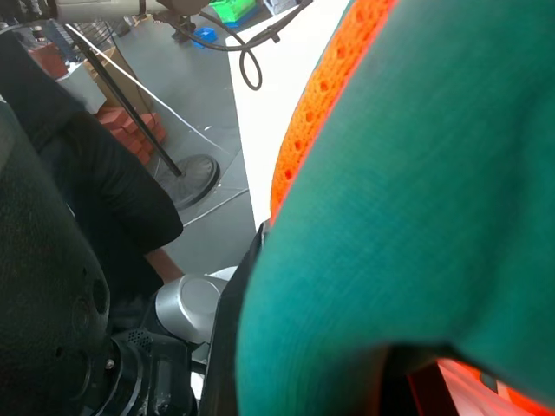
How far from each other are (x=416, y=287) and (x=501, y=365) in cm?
2.4

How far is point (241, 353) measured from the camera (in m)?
0.059

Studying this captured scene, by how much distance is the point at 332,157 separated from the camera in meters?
0.052

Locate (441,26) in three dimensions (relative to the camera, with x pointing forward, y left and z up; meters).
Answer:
(0.047, -0.024, 0.025)

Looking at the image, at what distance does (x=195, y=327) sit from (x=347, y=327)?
1.211 feet

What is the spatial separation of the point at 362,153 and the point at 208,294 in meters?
0.401

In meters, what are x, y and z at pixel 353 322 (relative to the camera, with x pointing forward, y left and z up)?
(0.053, -0.013, -0.018)

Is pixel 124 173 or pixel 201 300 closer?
pixel 201 300

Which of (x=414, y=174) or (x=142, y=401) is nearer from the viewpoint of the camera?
(x=414, y=174)

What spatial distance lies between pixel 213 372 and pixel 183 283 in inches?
14.58

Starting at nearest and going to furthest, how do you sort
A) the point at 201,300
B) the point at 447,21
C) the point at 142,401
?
the point at 447,21 → the point at 142,401 → the point at 201,300

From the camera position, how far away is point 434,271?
0.052 meters

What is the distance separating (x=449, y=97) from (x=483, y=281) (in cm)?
2.9

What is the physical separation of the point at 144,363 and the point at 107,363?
40 millimetres

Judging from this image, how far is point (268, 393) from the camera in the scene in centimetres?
5.5

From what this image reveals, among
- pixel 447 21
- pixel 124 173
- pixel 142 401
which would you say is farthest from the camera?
pixel 124 173

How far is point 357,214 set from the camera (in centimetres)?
5.2

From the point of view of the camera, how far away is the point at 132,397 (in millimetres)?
244

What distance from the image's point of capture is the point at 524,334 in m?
0.057

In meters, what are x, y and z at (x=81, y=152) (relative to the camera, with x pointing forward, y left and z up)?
(0.676, 0.379, 0.108)

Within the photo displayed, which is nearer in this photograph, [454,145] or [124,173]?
[454,145]

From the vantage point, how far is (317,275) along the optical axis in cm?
5.3

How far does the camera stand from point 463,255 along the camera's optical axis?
0.052 meters
